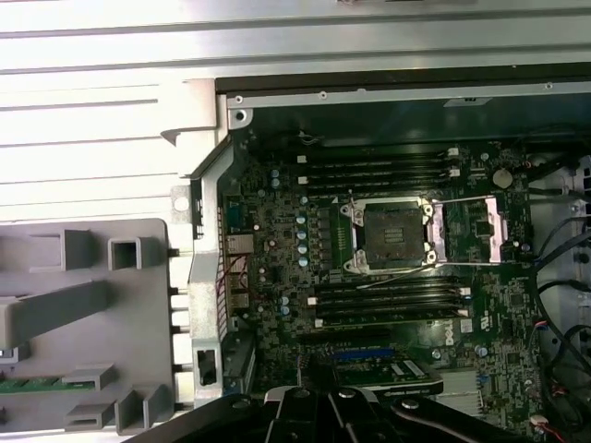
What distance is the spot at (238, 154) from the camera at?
10.0 in
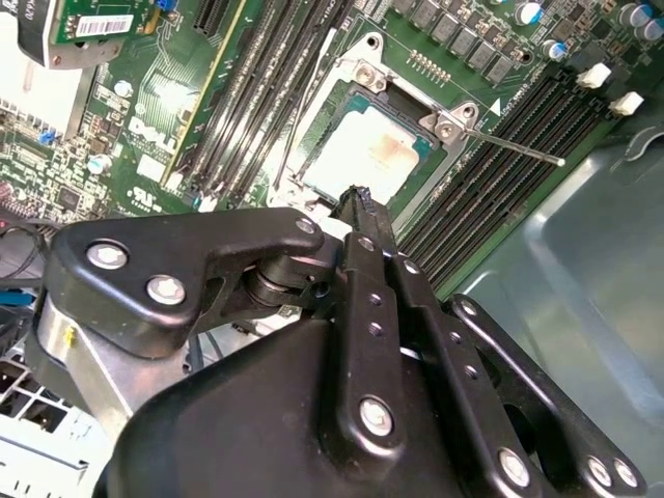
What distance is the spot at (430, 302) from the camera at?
4.5 in
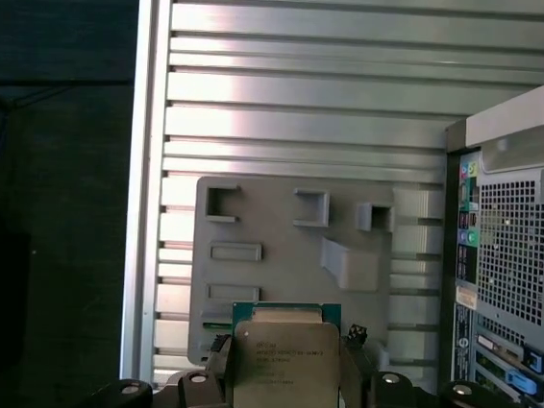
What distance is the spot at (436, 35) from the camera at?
17.0 in
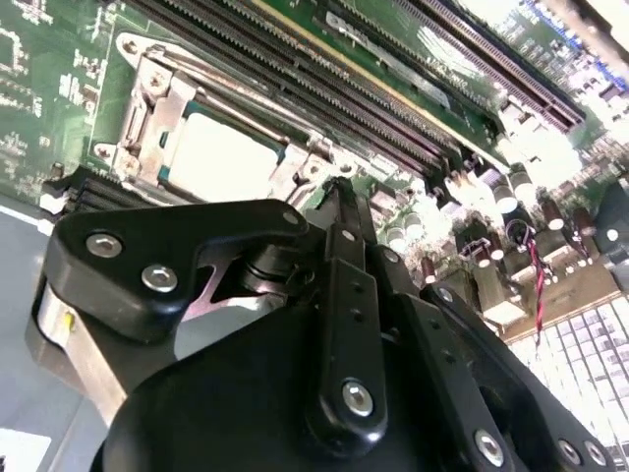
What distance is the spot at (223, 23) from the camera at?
5.1 in
